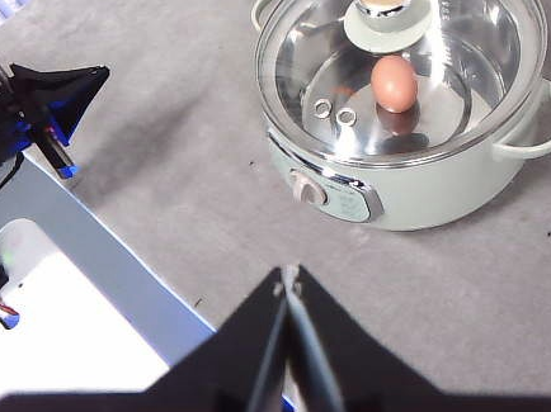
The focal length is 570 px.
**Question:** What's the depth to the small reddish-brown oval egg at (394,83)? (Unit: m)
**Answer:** Around 0.479 m

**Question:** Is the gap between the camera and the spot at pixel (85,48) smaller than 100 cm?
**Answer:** Yep

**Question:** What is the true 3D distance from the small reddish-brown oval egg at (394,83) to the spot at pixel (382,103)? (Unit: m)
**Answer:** Around 0.030 m

